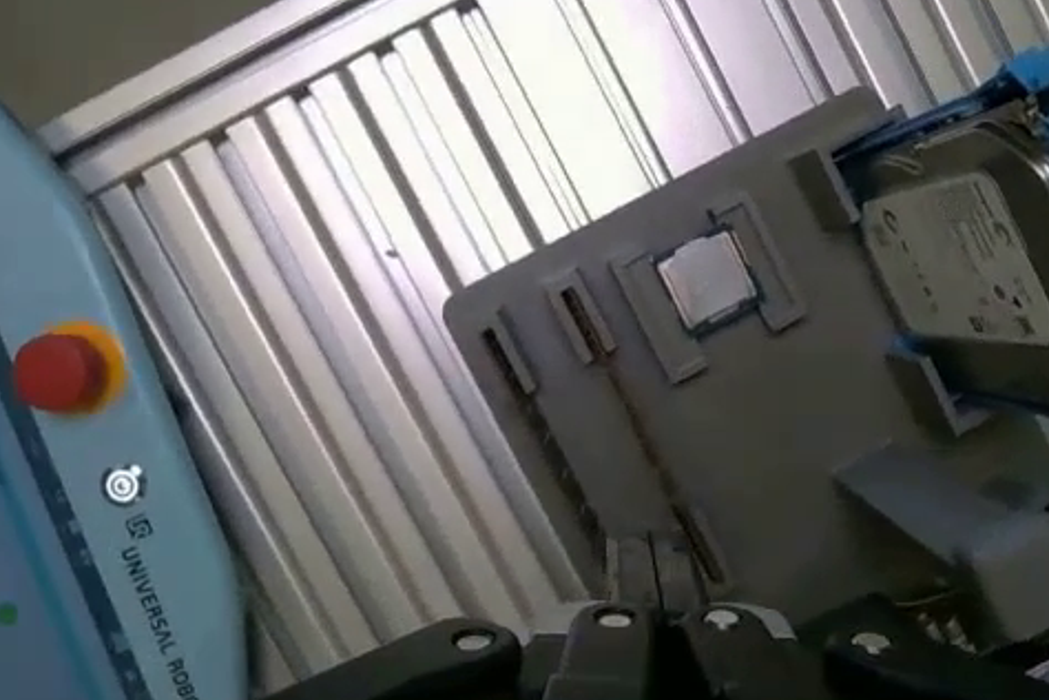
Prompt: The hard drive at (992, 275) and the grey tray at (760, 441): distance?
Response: Around 0.130 meters.

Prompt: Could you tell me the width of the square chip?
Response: Around 0.034 meters, I'd say.

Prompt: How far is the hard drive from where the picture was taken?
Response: Approximately 0.277 meters.

